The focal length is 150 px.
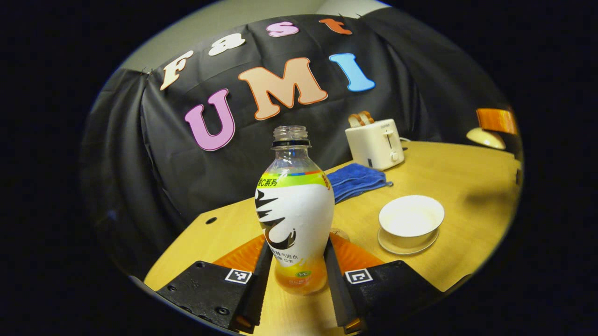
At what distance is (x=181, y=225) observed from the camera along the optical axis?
52.3 centimetres

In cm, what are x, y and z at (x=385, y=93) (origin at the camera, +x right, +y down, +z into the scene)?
(42.9, -44.2, 55.6)

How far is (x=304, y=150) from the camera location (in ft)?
0.33

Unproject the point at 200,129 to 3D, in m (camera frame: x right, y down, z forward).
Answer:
(-0.427, -0.207, 0.520)

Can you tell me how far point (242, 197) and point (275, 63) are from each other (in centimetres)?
71.0

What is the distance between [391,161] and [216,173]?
0.64 meters

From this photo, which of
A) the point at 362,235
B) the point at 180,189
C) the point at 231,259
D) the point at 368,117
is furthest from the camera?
the point at 180,189

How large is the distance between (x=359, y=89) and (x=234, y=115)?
57.3cm

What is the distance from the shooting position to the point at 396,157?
32.3cm

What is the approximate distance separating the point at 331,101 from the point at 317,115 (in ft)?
0.34

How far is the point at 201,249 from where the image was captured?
10.09 inches

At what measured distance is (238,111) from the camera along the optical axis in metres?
0.53

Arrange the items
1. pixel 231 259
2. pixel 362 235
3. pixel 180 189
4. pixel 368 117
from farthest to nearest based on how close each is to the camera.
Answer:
1. pixel 180 189
2. pixel 368 117
3. pixel 362 235
4. pixel 231 259

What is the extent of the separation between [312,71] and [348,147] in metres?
0.43

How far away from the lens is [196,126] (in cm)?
51.4

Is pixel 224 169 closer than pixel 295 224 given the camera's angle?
No

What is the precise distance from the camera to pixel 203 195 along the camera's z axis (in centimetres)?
56.8

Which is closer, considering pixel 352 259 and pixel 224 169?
pixel 352 259

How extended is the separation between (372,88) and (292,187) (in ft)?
2.49

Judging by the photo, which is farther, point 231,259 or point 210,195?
point 210,195

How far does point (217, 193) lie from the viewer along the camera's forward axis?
0.58 meters

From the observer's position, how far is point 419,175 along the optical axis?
252 millimetres

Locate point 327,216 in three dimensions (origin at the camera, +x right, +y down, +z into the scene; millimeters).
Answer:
(19, 34, 93)
